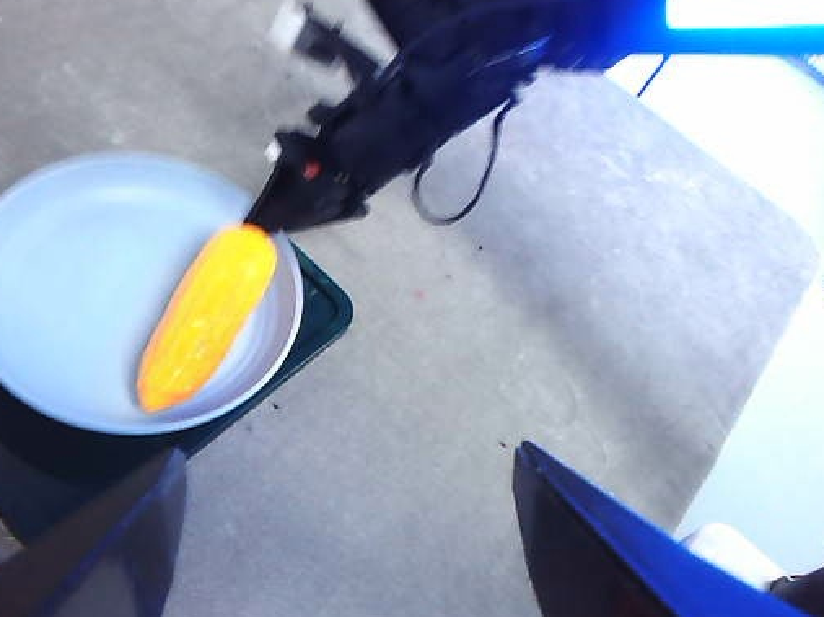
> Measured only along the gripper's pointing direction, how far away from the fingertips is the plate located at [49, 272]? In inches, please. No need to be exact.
Around 14 in.
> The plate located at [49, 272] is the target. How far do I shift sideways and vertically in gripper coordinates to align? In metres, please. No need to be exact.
0.20 m to the left, 0.09 m down.
